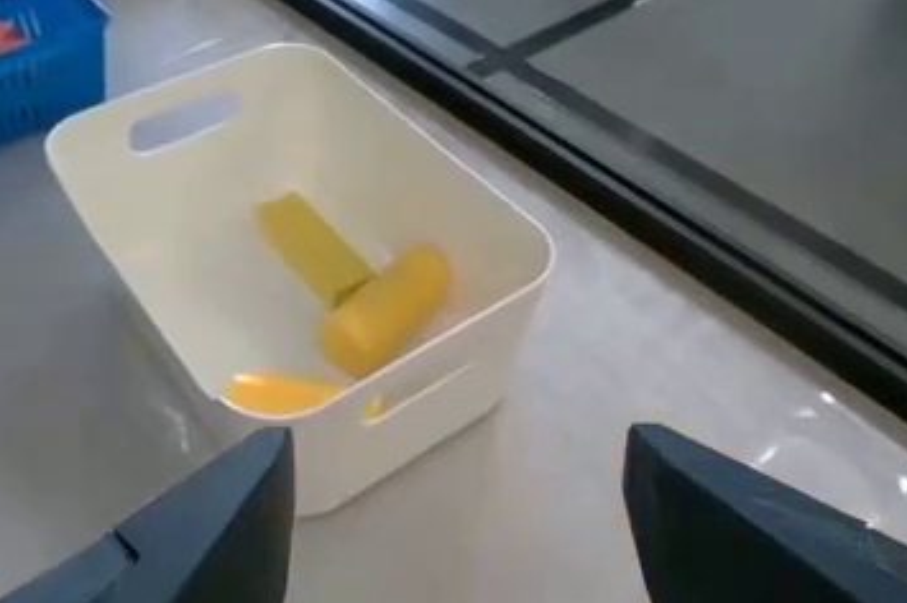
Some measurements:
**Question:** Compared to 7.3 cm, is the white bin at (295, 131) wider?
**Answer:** Yep

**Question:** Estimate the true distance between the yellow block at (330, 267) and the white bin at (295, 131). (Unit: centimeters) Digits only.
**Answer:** 7.6

